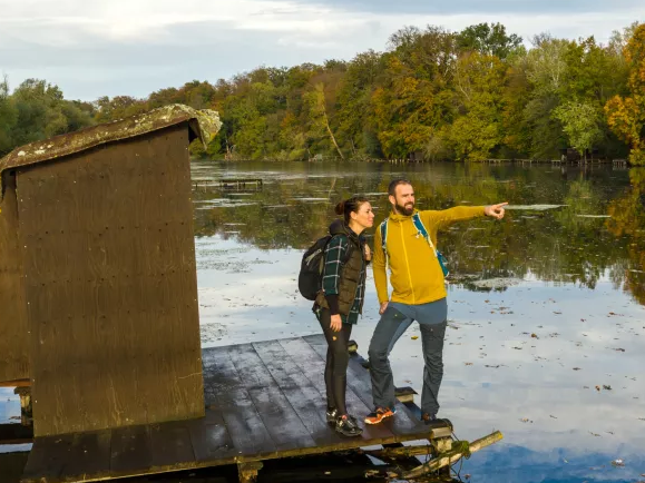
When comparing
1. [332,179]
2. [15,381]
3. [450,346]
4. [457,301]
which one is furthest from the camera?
[332,179]

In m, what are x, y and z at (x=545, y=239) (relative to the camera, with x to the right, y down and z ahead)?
(5.26, -0.04, 20.79)

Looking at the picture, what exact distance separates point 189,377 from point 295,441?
1.06m

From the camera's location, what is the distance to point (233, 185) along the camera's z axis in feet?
165

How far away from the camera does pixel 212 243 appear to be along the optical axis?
22.0 meters

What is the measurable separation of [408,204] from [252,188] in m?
42.2

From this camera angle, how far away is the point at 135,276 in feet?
21.9

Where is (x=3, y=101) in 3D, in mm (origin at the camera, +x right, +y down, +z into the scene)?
(-22880, -10049, 65019)

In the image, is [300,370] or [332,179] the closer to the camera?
[300,370]

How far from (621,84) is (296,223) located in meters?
56.3

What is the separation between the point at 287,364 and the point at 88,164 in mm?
3027

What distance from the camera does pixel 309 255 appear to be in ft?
21.1

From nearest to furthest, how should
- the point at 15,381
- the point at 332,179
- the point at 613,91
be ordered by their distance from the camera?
the point at 15,381
the point at 332,179
the point at 613,91

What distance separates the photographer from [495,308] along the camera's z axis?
12545 mm

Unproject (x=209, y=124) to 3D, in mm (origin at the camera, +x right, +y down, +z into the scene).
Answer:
(-834, -873, 6655)

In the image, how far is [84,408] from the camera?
6704mm

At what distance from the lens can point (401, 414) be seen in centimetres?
693

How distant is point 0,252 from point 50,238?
1574 millimetres

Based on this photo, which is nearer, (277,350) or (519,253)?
(277,350)

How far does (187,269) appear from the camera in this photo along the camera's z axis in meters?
6.73

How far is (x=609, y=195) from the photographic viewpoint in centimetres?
3567

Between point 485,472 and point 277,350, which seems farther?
point 277,350

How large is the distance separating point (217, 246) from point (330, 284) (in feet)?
49.9
